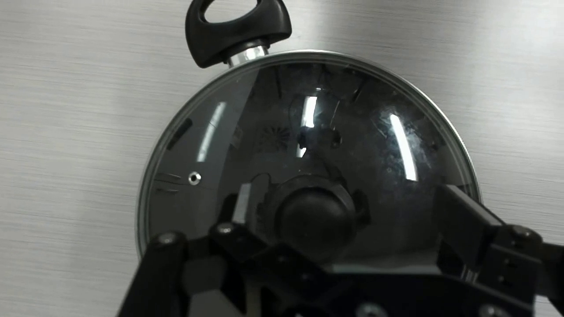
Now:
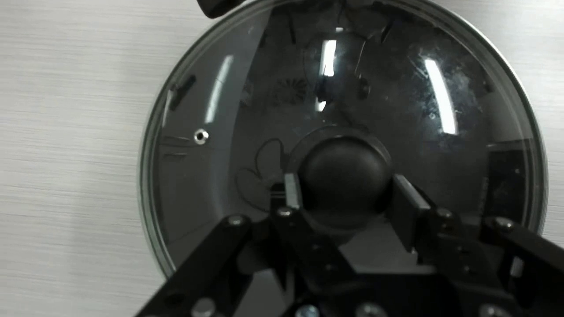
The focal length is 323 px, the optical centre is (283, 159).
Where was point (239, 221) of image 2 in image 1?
on the gripper
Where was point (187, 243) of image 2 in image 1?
hidden
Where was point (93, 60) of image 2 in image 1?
[92, 93]
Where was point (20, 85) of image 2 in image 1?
[20, 115]
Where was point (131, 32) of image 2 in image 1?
[129, 68]
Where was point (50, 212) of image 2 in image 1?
[46, 238]
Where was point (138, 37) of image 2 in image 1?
[136, 73]
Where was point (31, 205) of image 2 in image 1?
[28, 231]
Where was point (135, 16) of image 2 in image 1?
[134, 53]
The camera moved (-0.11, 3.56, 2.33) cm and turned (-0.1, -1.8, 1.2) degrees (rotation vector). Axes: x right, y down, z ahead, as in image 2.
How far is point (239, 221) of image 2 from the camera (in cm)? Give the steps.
Same point in image 1: it moves with the camera, so can't triangulate
Depth by eye ≈ 11.6 cm
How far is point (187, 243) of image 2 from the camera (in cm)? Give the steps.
Same point in image 1: hidden, so can't triangulate
Depth by eye ≈ 22.7 cm
